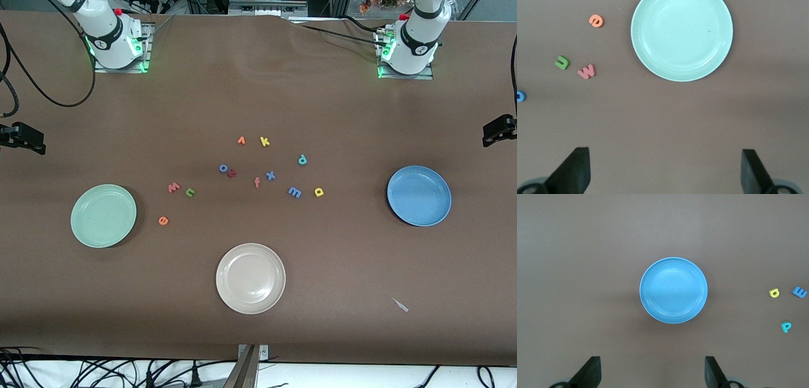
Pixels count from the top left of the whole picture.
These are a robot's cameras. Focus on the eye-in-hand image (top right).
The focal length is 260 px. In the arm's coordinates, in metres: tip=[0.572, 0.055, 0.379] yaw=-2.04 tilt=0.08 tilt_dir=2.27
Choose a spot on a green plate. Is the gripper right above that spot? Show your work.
Green plate: pixel (681, 31)
Going straight down, the gripper lands at: (683, 55)
Error right in the picture ≈ -0.003 m
Error up in the picture ≈ 0.051 m
Picture right, in the arm's axes = (cos(yaw), sin(yaw)) = (cos(-2.04), sin(-2.04)) = (-0.452, -0.892)
Picture up, in the arm's axes = (-sin(yaw), cos(yaw)) = (0.892, -0.452)
Move = error right · picture right + error up · picture up = -0.003 · (-0.452, -0.892) + 0.051 · (0.892, -0.452) = (0.047, -0.020) m
Goal = tip + move = (0.572, 0.055) + (0.047, -0.020) = (0.619, 0.035) m
Length of the move = √(0.047² + (-0.020)²) = 0.051 m
Lined up (within 0.02 m)? 0.051 ≥ 0.02, so no
